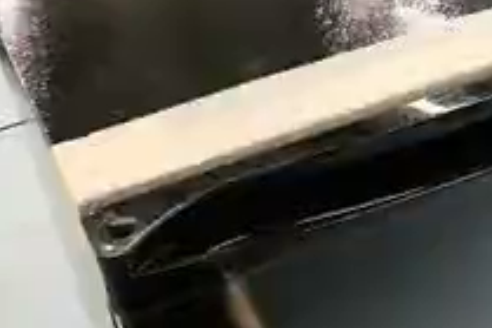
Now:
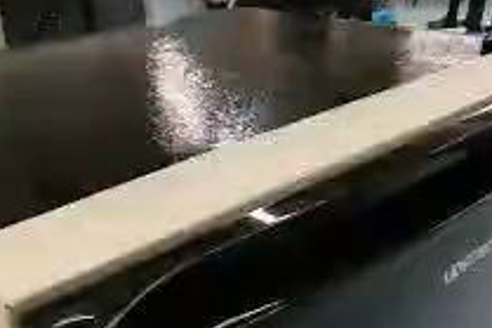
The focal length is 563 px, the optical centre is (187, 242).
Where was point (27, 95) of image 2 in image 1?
out of view
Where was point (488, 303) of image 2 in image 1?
out of view
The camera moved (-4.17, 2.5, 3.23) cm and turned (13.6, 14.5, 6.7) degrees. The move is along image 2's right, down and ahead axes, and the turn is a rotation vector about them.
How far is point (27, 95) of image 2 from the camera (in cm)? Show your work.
Same point in image 1: out of view, so can't triangulate
Estimated depth ~ 36.4 cm
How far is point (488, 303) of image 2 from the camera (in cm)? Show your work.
Same point in image 1: out of view, so can't triangulate
Estimated depth ~ 33.4 cm
